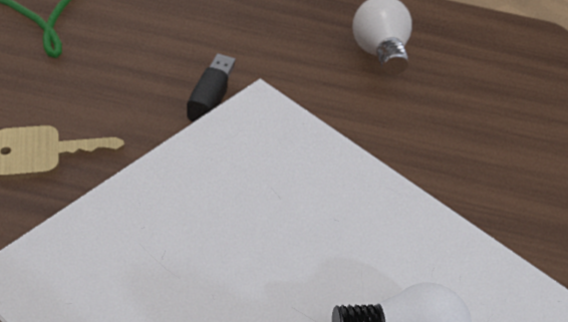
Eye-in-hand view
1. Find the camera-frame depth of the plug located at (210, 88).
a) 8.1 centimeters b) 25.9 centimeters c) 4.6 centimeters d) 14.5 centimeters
b
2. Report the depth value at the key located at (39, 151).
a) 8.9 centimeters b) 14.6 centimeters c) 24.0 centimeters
c
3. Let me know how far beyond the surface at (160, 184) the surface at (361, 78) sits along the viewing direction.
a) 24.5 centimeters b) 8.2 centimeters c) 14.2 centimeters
b
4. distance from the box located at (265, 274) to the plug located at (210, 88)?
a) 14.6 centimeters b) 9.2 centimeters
b
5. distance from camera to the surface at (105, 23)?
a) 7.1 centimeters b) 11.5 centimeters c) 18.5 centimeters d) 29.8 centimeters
d
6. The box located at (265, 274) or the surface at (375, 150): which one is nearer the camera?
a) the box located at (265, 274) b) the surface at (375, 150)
a
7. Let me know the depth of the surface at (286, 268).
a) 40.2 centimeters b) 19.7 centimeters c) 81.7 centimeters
b
